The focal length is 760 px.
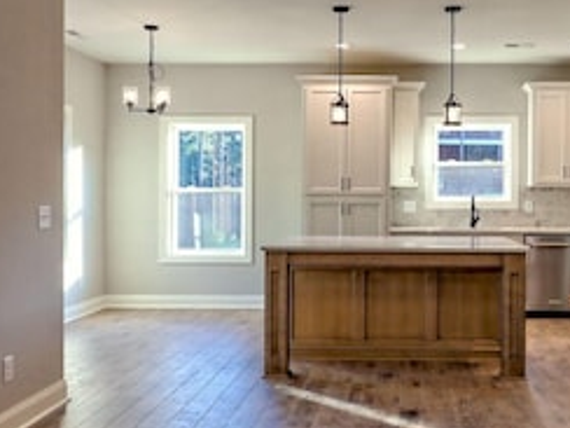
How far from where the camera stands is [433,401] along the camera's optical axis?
4541mm

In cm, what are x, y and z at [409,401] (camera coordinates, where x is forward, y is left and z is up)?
(455, -77, -113)

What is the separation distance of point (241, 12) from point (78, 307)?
12.0ft

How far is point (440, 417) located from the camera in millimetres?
4190

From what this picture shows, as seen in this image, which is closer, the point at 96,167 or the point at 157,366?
the point at 157,366

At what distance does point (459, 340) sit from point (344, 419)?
4.97 feet

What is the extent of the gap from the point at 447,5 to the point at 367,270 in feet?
6.66

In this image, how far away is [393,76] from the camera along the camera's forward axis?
25.6 ft

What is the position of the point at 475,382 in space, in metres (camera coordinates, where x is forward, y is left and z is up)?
(4.96, -1.28, -1.13)

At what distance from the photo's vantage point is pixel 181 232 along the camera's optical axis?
28.2ft

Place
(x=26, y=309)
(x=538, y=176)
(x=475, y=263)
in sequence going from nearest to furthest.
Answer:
(x=26, y=309), (x=475, y=263), (x=538, y=176)

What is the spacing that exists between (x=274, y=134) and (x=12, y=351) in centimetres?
456

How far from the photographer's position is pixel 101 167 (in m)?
8.53

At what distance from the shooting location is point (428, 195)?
26.4ft

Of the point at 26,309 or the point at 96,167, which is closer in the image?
the point at 26,309

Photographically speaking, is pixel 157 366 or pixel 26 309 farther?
pixel 157 366

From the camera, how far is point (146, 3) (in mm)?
5762

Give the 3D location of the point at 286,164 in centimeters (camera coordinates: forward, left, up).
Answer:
(830, -5, 54)

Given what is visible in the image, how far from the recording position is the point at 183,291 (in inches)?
336

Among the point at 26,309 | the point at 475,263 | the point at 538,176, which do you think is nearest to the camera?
the point at 26,309

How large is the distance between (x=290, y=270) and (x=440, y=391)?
136cm

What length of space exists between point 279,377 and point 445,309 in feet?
4.17

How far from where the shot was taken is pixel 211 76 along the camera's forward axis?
27.6ft
